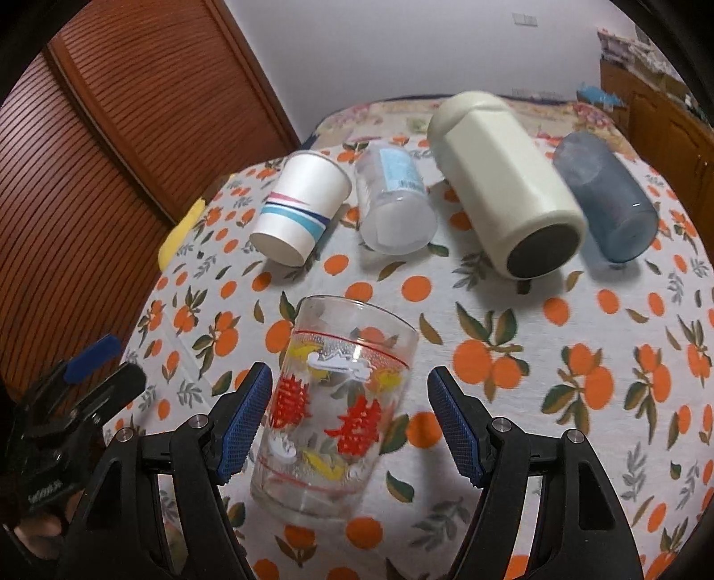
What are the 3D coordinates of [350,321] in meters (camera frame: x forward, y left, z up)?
(0.112, 0.000, -0.010)

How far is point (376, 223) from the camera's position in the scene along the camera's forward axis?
0.184m

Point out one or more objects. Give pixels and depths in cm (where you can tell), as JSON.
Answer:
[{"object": "glass cup", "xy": [337, 413]}, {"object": "clear plastic cup", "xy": [395, 203]}, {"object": "blue cup", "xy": [607, 201]}, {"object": "orange-print cloth", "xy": [558, 321], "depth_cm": 13.8}, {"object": "striped paper cup", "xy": [297, 208], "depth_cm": 20.0}, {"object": "cream cup", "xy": [504, 183], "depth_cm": 12.6}]

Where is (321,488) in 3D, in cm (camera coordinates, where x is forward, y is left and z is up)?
(9.1, 1.1, -7.8)

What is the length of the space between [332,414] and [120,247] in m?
0.777

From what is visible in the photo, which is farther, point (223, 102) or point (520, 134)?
point (223, 102)

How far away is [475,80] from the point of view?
1.327 m

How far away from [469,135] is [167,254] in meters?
0.589

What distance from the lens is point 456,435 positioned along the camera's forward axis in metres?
0.082

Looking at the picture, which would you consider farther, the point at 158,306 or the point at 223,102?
the point at 223,102

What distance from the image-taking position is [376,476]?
0.127m

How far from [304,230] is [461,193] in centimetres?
11.9

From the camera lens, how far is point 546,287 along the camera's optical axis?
15.2cm

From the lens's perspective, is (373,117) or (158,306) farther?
(373,117)

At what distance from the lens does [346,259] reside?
22.1 cm

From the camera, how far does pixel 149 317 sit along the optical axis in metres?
0.274

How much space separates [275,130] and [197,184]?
52.2 centimetres

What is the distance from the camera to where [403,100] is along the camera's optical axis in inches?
41.11
